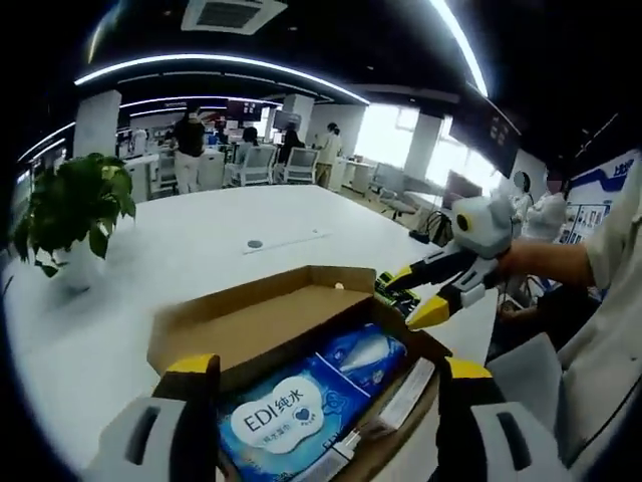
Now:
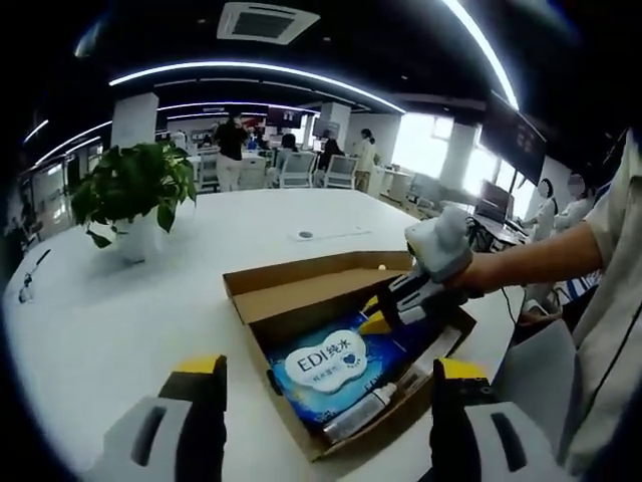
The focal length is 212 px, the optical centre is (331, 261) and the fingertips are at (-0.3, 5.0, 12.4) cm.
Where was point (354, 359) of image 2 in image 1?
[308, 415]
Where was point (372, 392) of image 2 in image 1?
[332, 447]
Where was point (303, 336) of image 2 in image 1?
[247, 389]
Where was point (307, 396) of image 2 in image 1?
[260, 457]
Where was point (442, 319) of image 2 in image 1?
[415, 351]
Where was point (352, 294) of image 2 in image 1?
[304, 332]
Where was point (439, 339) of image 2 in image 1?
[411, 377]
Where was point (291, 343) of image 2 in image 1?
[235, 397]
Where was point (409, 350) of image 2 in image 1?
[374, 395]
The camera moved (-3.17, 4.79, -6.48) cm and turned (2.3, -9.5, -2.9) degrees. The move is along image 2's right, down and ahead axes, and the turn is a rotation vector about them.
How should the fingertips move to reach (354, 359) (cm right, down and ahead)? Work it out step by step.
In image 1: (308, 415)
Lens distortion: too large to triangulate
Depth by eye ~ 24.3 cm
Right of the camera ~ 2.9 cm
Down from the camera ~ 12.2 cm
From the fingertips = (right, down, depth) - fingertips = (2.9, 12.2, 24.3) - (-0.3, 5.0, 12.4) = (3.2, 7.2, 11.9) cm
Between the fingers? no
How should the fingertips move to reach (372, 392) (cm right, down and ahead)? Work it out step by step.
In image 1: (332, 447)
Lens distortion: too large to triangulate
Depth by eye ~ 21.7 cm
Right of the camera ~ 5.0 cm
Down from the camera ~ 15.7 cm
From the fingertips = (right, down, depth) - fingertips = (5.0, 15.7, 21.7) - (-0.3, 5.0, 12.4) = (5.3, 10.7, 9.3) cm
Between the fingers? no
